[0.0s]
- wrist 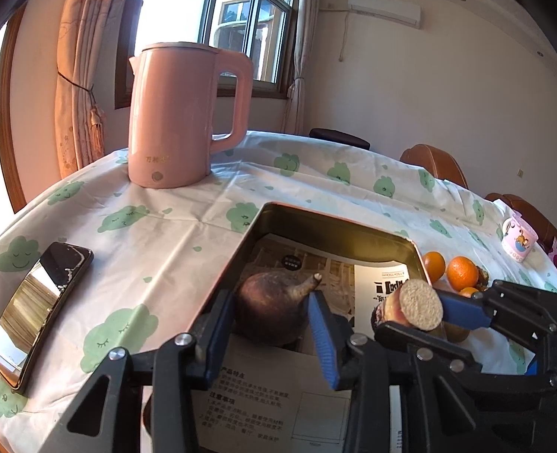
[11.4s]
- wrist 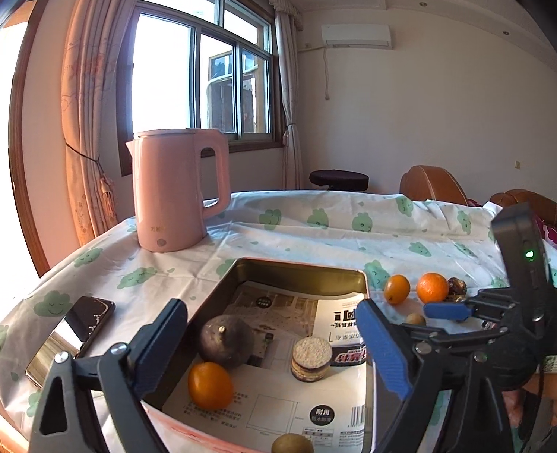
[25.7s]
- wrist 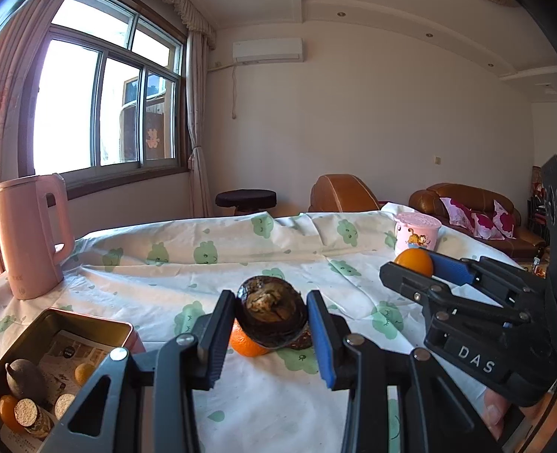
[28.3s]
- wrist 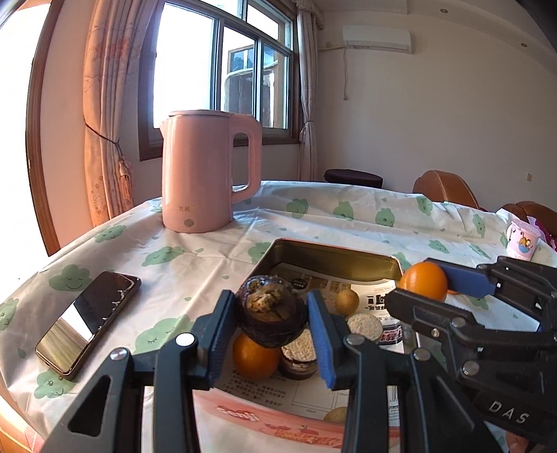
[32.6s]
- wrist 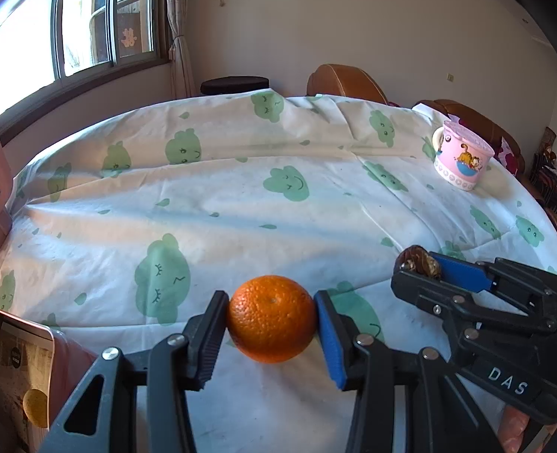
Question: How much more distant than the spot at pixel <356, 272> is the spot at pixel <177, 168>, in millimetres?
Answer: Around 80 mm, I think.

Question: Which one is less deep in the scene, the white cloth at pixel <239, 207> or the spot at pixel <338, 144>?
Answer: The white cloth at pixel <239, 207> is in front.

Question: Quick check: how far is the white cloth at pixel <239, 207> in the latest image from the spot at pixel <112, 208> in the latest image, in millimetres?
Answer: Approximately 131 mm.

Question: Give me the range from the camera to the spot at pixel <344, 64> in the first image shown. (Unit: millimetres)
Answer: It's about 1950 mm away.

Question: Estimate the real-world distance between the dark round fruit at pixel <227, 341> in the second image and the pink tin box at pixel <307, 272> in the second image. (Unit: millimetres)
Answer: About 128 mm.

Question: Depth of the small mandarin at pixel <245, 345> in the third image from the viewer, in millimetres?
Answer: Its depth is about 184 mm.

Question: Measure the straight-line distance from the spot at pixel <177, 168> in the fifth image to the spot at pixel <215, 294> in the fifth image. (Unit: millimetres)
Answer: ~182 mm

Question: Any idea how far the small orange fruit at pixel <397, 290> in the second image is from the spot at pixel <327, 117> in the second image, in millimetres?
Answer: Just about 2540 mm.

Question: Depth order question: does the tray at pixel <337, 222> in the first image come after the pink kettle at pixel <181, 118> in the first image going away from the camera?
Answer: No.

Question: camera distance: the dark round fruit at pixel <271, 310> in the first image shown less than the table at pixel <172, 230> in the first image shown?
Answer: Yes.

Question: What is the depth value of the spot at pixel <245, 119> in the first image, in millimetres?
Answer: Estimated at 329 mm.

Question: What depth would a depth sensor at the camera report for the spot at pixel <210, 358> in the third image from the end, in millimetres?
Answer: Its depth is about 68 mm.

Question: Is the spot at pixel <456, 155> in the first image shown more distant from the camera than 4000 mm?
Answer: No.

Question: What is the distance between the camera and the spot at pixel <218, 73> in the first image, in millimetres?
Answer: Depth: 271 mm.

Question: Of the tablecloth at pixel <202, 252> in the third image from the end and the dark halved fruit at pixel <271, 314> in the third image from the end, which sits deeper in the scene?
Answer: the tablecloth

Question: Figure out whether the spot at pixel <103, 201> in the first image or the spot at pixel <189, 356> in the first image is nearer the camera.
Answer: That would be the spot at pixel <189, 356> in the first image.

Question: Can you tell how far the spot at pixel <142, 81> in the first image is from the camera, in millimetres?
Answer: Around 219 mm.

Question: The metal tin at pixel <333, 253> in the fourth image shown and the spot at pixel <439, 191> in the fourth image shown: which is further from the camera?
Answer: The spot at pixel <439, 191> in the fourth image shown sits farther back.

